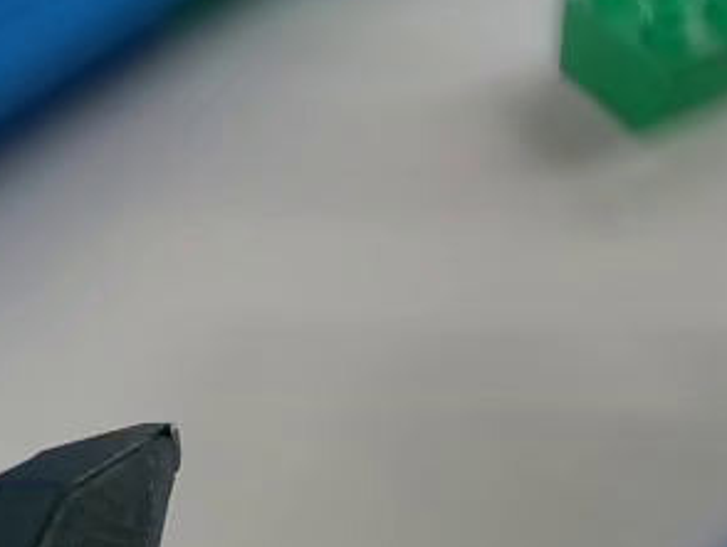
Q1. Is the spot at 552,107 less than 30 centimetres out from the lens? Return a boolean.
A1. true

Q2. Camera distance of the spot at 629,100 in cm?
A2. 19.9

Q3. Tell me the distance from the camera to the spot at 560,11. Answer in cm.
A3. 21.4

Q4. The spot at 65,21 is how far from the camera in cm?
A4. 19.3

